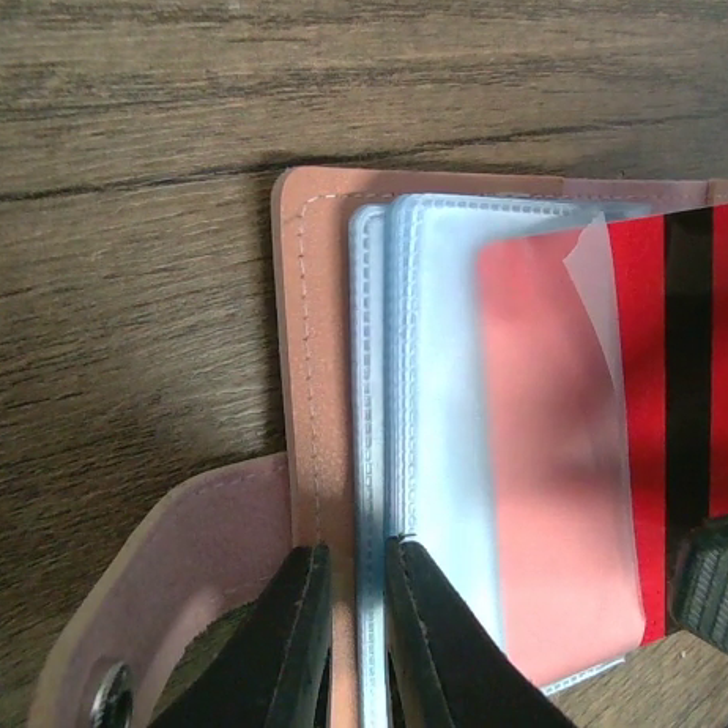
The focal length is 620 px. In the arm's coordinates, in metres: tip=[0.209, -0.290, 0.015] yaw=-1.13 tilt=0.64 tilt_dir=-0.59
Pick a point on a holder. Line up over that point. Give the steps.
Holder: at (317, 366)
Spot straight below the gripper: (356, 579)
Offset right in the image ≈ -0.005 m
Offset up in the image ≈ 0.033 m
Image right, in the arm's axes = (cos(yaw), sin(yaw)) = (cos(-1.13), sin(-1.13)) = (0.427, -0.904)
Image up, in the arm's axes = (-sin(yaw), cos(yaw)) = (0.904, 0.427)
Move = offset right × image right + offset up × image up = -0.005 × (0.427, -0.904) + 0.033 × (0.904, 0.427) = (0.028, 0.019) m
New position = tip + move = (0.209, -0.290) + (0.028, 0.019) = (0.237, -0.271) m
Distance to move = √(0.028² + 0.019²) = 0.034 m
Already lined up (within 0.02 m)? 0.034 ≥ 0.02, so no
